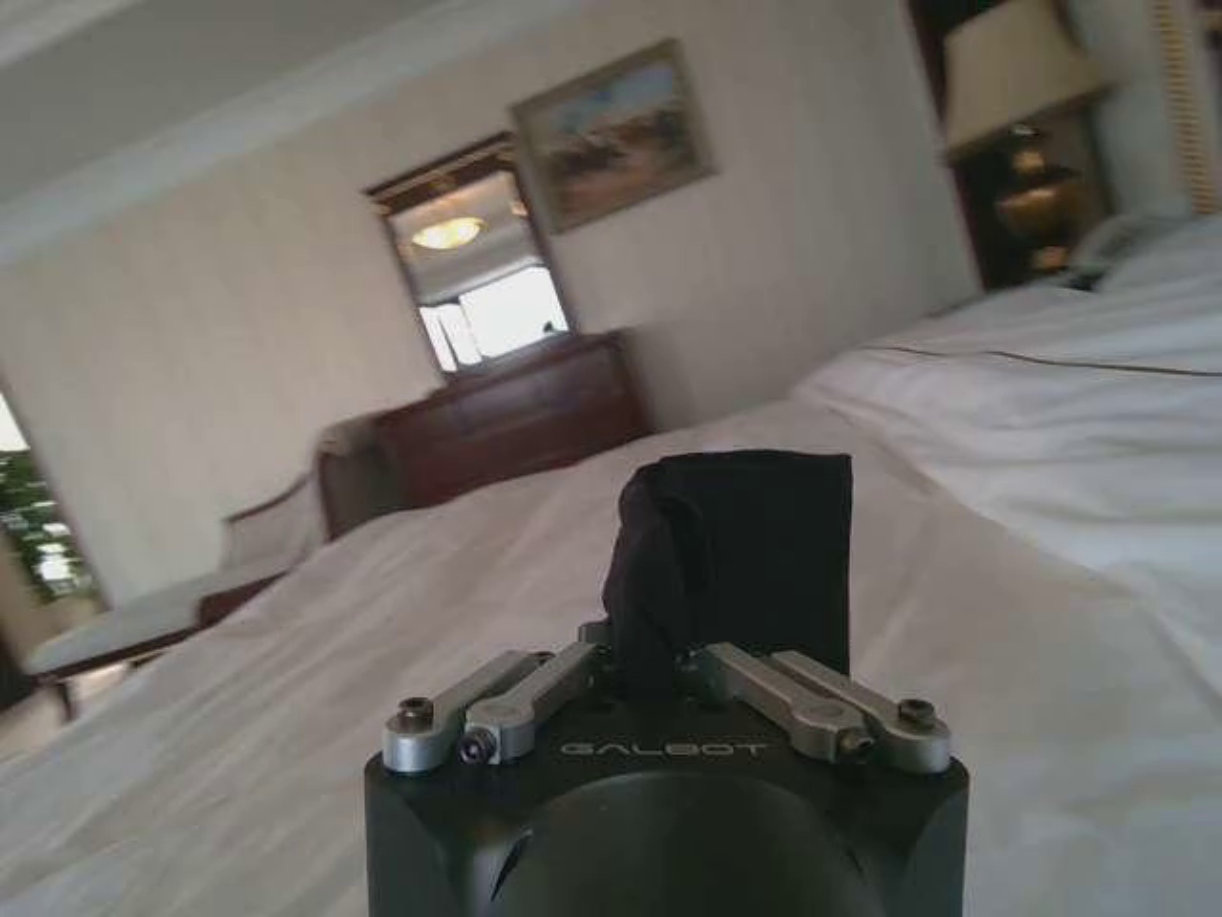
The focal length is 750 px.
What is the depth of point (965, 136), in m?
2.043
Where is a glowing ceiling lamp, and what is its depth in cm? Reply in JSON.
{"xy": [451, 234], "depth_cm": 351.4}
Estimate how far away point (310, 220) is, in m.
3.587
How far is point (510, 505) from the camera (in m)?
1.377
